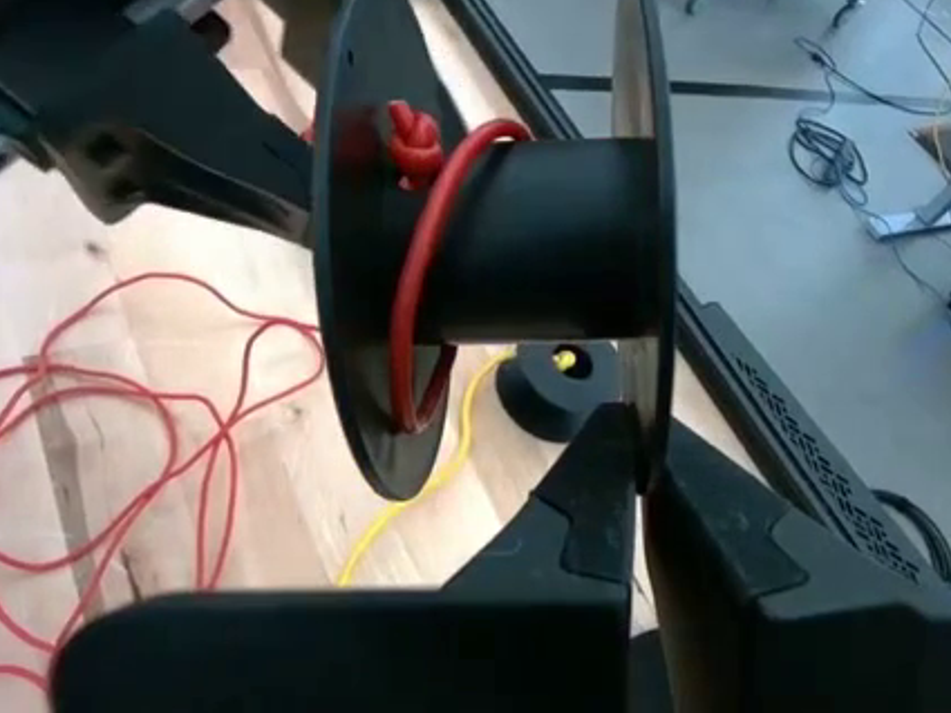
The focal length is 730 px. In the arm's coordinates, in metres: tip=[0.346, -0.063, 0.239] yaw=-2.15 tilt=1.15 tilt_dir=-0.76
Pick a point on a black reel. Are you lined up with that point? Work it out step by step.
Black reel: at (524, 224)
Going straight down, the gripper lands: below the image
Offset right in the image ≈ -0.026 m
Offset up in the image ≈ 0.015 m
Image right, in the arm's axes = (cos(yaw), sin(yaw)) = (cos(-2.15), sin(-2.15)) = (-0.547, -0.837)
Image up, in the arm's axes = (-sin(yaw), cos(yaw)) = (0.837, -0.547)
Move = offset right × image right + offset up × image up = -0.026 × (-0.547, -0.837) + 0.015 × (0.837, -0.547) = (0.027, 0.014) m
Goal = tip + move = (0.346, -0.063) + (0.027, 0.014) = (0.373, -0.049) m
Distance to move = √(0.027² + 0.014²) = 0.030 m
Lined up (within 0.02 m)? 0.030 ≥ 0.02, so no
